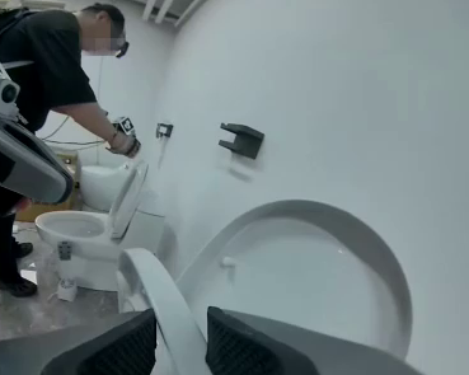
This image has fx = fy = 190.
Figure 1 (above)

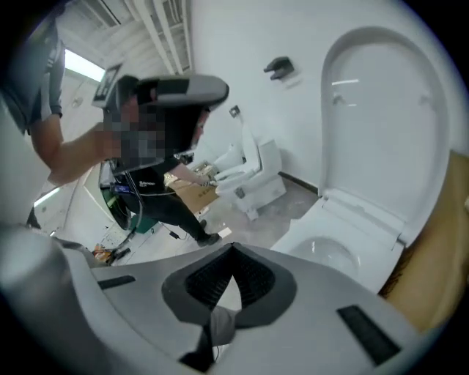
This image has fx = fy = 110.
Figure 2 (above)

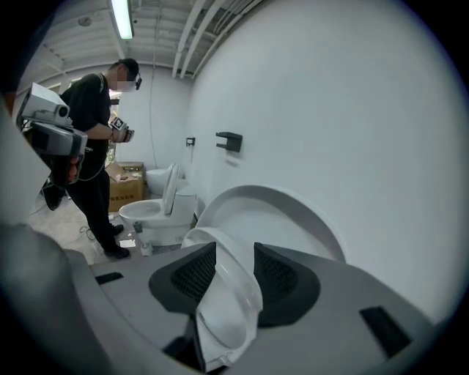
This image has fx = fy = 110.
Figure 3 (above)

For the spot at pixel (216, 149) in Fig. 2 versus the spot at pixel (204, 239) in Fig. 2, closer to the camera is the spot at pixel (204, 239) in Fig. 2.
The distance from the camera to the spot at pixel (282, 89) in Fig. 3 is 341 mm.
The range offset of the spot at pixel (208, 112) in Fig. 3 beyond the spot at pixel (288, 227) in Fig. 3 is 829 mm.
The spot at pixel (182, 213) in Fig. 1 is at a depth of 1108 mm.
